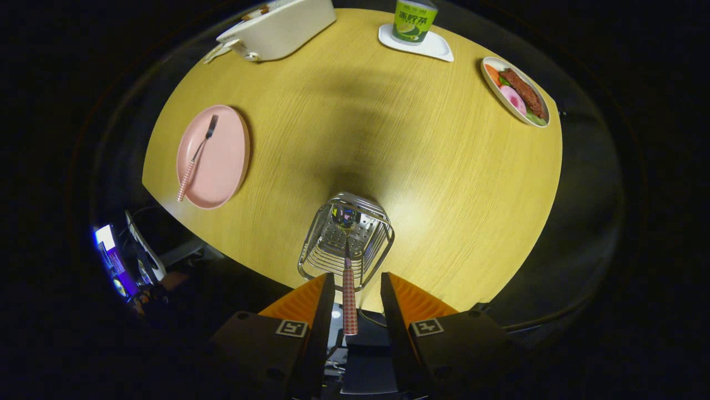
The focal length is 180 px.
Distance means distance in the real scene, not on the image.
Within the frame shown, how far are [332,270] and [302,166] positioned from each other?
0.627 ft

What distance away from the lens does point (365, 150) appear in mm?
238

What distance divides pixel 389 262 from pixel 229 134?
373mm

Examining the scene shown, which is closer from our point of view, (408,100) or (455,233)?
(408,100)

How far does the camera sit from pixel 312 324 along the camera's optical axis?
2.84 inches

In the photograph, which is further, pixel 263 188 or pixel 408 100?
pixel 263 188

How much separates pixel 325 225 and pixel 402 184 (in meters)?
0.127

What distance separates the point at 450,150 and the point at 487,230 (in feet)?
0.551

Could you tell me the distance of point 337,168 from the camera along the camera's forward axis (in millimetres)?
247

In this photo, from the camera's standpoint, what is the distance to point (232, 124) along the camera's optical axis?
226 mm

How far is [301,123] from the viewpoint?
0.233 metres

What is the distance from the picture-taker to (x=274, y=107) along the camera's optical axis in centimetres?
22.7

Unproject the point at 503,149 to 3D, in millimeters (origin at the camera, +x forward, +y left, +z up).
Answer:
(218, -241, 112)

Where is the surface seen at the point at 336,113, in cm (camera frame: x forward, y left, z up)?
(22.7, 3.2, 15.4)

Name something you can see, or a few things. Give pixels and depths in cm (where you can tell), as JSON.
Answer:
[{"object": "round wooden bench", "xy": [355, 139], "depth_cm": 23.5}, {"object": "small white tray", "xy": [430, 48]}]

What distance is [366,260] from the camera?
260 millimetres

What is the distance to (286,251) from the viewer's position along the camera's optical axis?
0.937 ft

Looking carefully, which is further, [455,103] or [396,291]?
[455,103]
